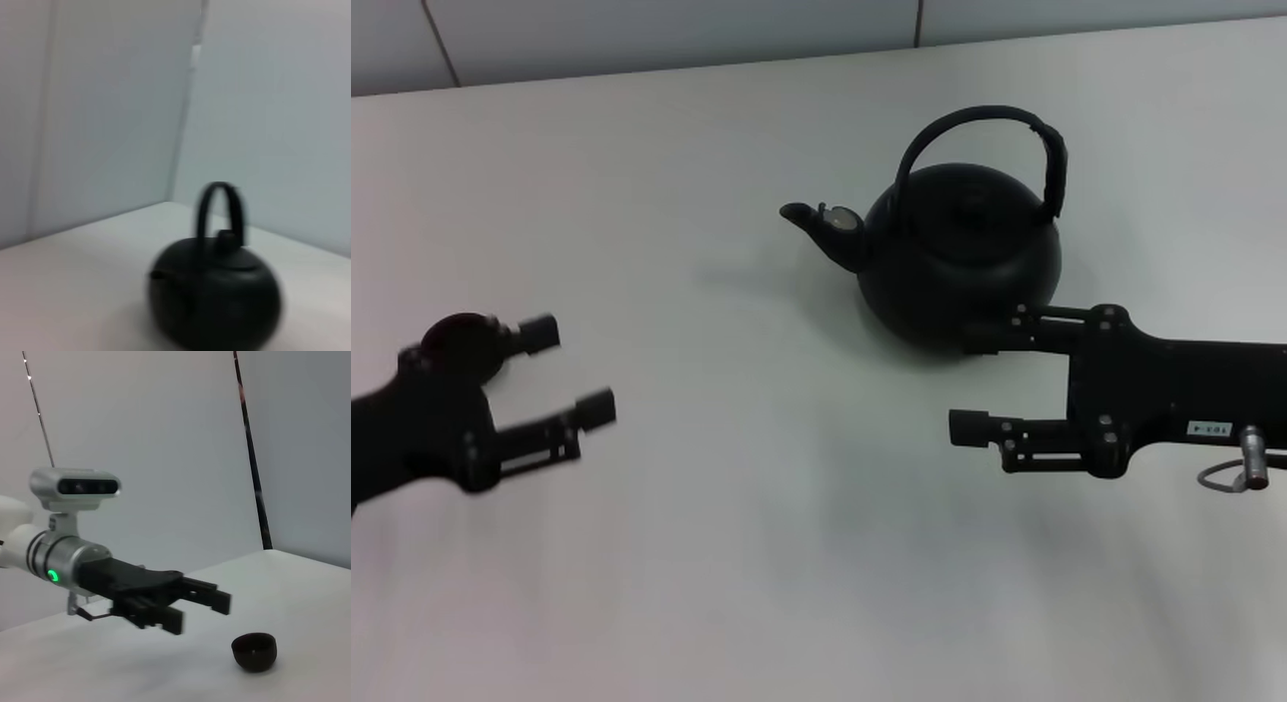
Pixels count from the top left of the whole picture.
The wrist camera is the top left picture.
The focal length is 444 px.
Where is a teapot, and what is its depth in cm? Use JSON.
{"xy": [213, 304], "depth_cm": 38.2}
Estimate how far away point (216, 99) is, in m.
0.876
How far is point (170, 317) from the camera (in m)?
0.389
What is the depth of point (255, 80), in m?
0.836
